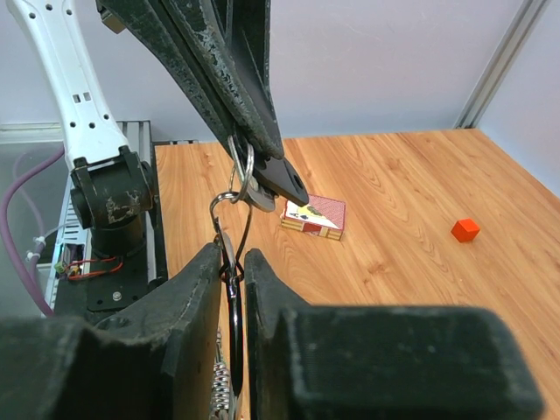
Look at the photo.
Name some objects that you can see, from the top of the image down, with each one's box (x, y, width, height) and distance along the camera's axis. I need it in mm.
playing card box: [282, 195, 64, 46]; 555 mm
red cube: [452, 219, 28, 23]; 565 mm

